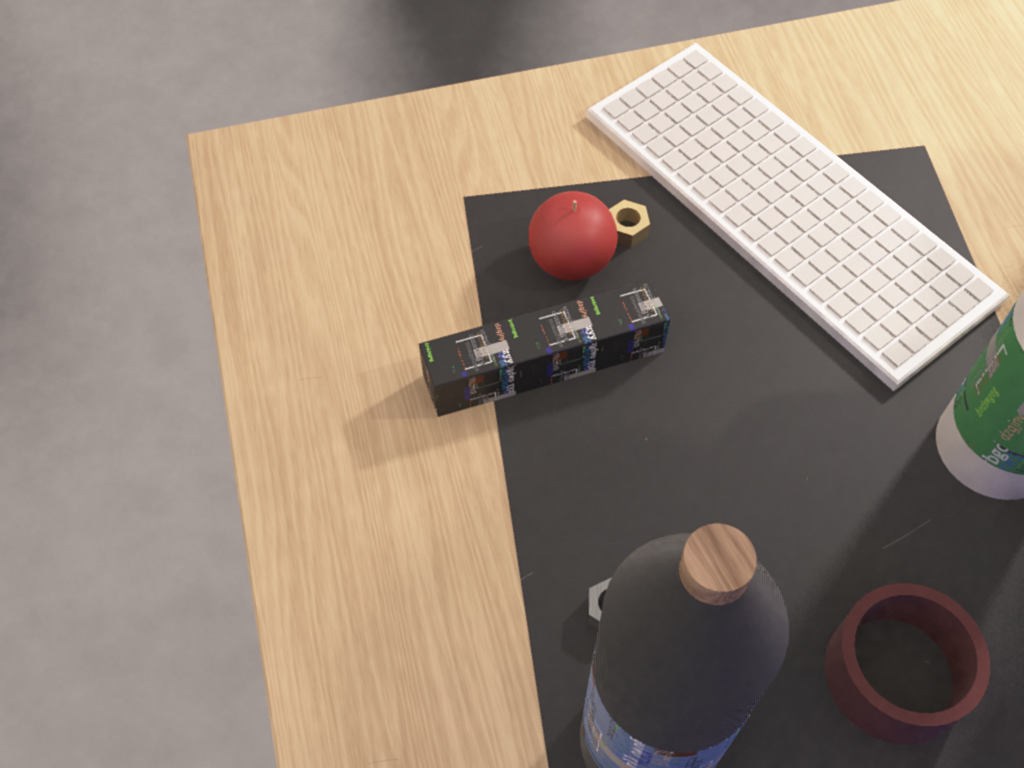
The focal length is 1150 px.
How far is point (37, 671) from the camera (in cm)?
144.3
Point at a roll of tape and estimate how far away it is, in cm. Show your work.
Position in the image: (941, 630)
Edge pixels: (850, 720), (962, 608)
Size in pixels = √((962 − 850)² + (720 − 608)²) = 158 px
Physical size ≈ 10.1 cm
Depth = focal length × physical size ÷ size in pixels = 1150 × 10.1 ÷ 158 = 73.5 cm
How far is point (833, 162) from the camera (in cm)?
96.9
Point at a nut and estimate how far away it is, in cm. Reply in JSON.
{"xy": [633, 216], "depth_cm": 95.0}
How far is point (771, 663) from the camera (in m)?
0.523
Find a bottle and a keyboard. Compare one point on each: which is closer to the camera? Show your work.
Bottle: pixel (682, 652), depth ≈ 50.3 cm
Keyboard: pixel (799, 214), depth ≈ 93.7 cm
Compare the depths: 50.3 < 93.7
Answer: bottle
